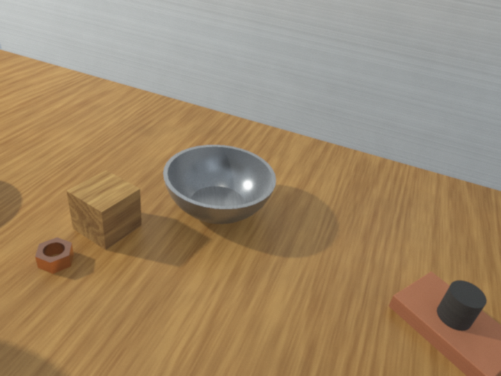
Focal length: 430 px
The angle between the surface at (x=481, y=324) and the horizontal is 0°.
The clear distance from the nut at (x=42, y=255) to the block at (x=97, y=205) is 0.015 meters.
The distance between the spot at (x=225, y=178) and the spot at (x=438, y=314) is 0.184 meters.
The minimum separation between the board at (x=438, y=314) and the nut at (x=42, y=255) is 0.202 meters.
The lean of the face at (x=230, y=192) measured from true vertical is 88°.
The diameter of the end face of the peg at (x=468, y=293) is 0.020 meters.
